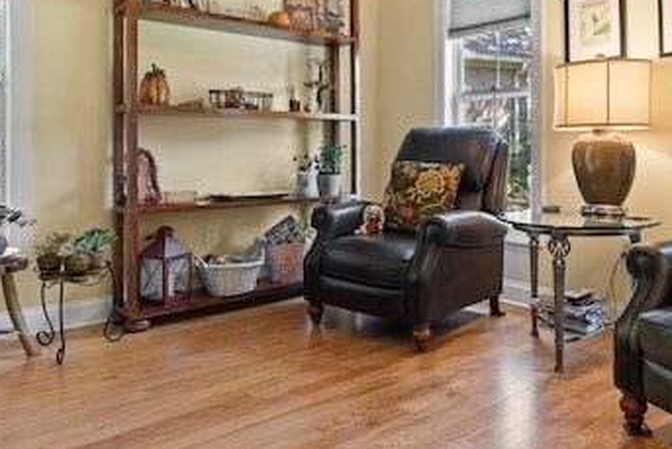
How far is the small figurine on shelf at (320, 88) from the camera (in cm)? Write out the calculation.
Endpoints: (323, 56), (317, 113)
Real span ~ 38.9 cm
Apparent span = sqrt((323 - 317)**2 + (113 - 56)**2) = 57 px
Focal length ~ 620 px
Distance = focal length * real span / apparent span = 620 * 38.9 / 57 = 423.1 cm
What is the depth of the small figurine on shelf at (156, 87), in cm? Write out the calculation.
Endpoints: (155, 64), (154, 105)
Real span ~ 22.4 cm
Apparent span = sqrt((155 - 154)**2 + (105 - 64)**2) = 41 px
Distance = focal length * real span / apparent span = 620 * 22.4 / 41 = 338.7 cm
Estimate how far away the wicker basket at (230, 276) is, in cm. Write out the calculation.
Endpoints: (196, 263), (263, 264)
Real span ~ 37.7 cm
Apparent span = sqrt((263 - 196)**2 + (264 - 263)**2) = 67 px
Distance = focal length * real span / apparent span = 620 * 37.7 / 67 = 348.9 cm
